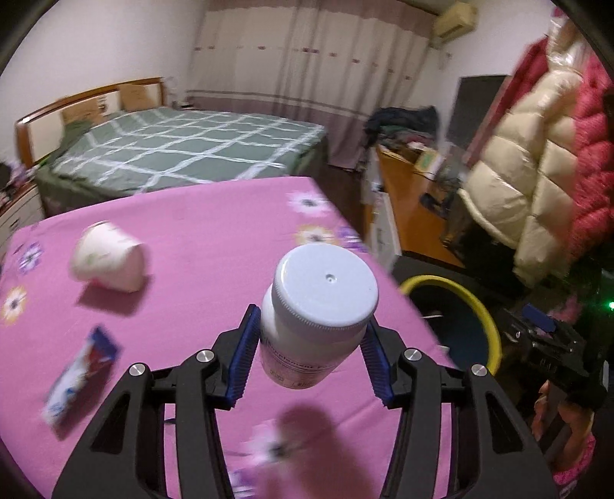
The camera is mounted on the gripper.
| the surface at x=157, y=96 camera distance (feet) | 6.4 |
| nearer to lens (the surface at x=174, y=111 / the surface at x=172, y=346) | surface at x=172, y=346 |
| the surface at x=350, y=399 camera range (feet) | 0.6 |
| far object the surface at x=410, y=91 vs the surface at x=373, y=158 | surface at x=410, y=91 |
